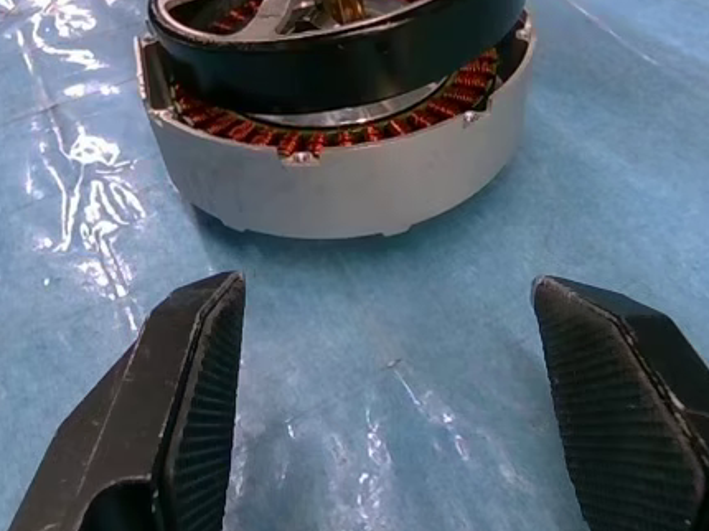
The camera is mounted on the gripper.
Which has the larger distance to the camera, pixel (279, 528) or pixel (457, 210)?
pixel (457, 210)
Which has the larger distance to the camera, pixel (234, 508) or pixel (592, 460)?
pixel (234, 508)
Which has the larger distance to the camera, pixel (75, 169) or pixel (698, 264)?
pixel (75, 169)
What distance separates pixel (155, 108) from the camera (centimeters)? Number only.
13.5
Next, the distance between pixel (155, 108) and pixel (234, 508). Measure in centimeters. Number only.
8.1
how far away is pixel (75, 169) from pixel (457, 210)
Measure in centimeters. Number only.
10.4
